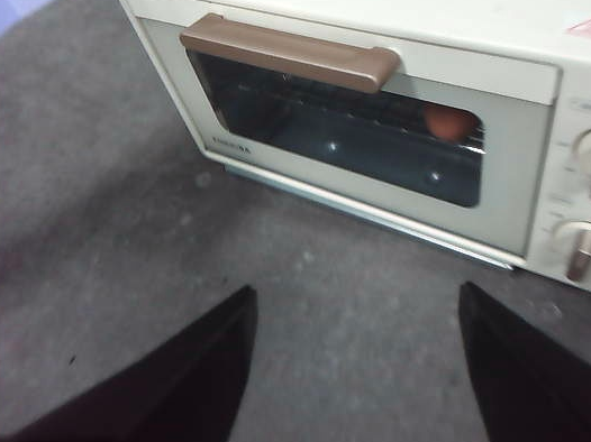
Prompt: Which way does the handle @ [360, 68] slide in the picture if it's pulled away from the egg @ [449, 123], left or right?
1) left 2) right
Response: 1

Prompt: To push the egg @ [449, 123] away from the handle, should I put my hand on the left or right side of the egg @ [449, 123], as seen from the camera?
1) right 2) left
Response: 2

